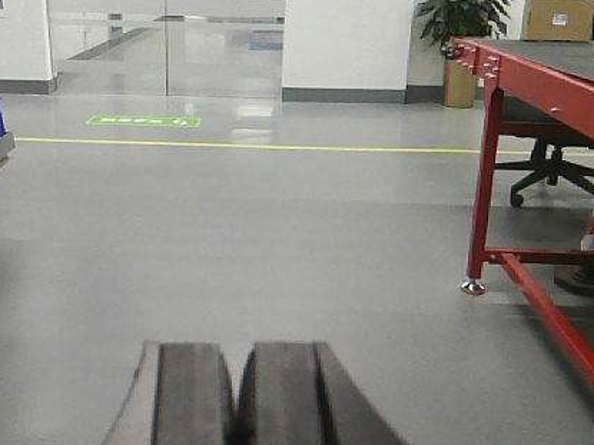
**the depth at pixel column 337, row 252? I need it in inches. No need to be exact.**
98 in

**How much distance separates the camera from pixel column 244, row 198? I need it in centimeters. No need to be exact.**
304 cm

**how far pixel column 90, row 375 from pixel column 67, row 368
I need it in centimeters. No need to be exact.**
7 cm

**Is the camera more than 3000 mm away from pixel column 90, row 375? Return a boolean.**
False

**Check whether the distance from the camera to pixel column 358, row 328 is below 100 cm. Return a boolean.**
False

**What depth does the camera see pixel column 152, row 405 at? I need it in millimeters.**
98 mm

